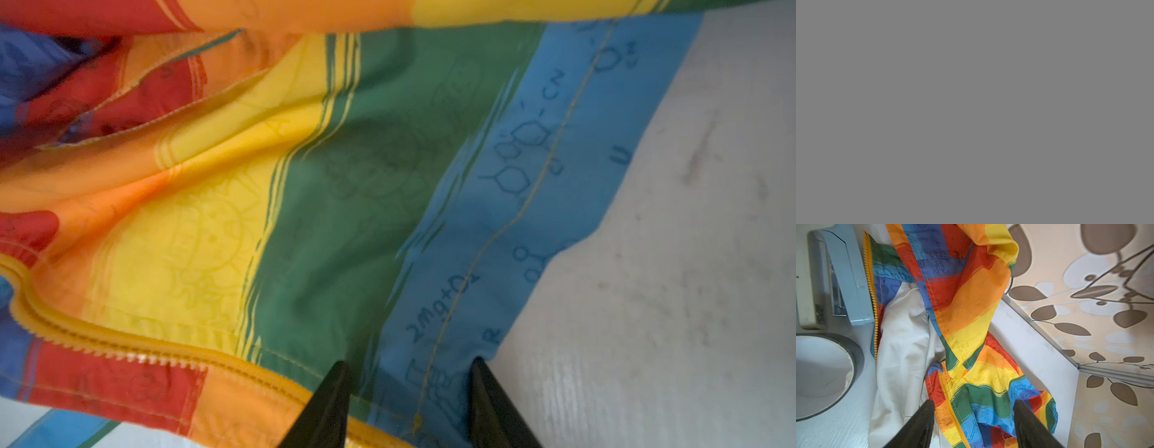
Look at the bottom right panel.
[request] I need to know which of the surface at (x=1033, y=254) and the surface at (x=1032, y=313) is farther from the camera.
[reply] The surface at (x=1032, y=313).
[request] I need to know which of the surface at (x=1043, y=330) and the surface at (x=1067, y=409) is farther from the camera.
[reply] The surface at (x=1067, y=409).
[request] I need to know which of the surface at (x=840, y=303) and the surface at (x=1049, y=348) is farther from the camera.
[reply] The surface at (x=1049, y=348).
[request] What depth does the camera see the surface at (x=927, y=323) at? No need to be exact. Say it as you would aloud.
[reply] Twenty-three centimetres.
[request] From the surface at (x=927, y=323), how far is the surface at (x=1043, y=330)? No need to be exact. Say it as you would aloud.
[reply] Forty-five centimetres.
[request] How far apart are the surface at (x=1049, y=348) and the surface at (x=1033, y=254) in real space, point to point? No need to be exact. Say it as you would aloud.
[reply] Thirty-seven centimetres.
